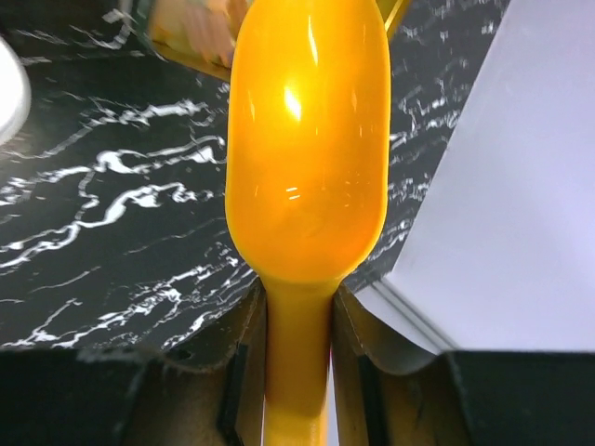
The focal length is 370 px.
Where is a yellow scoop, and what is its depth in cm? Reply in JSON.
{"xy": [310, 97], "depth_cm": 10.3}
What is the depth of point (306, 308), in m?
0.118
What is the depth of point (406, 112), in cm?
48.2
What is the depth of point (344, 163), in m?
0.109
